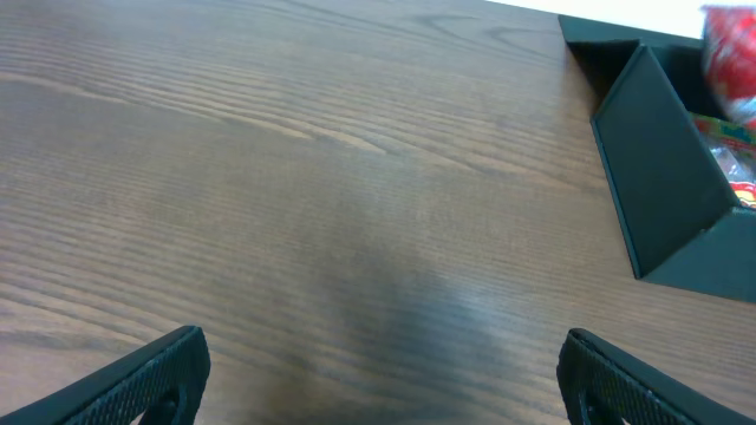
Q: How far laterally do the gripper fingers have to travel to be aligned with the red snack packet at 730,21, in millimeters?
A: Roughly 267 millimeters to the right for the red snack packet at 730,21.
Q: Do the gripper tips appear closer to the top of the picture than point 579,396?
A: Yes.
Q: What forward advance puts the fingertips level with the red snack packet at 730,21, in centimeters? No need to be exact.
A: 26 centimeters.
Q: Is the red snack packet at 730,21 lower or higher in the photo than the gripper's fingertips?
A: The red snack packet at 730,21 is higher in the photo.
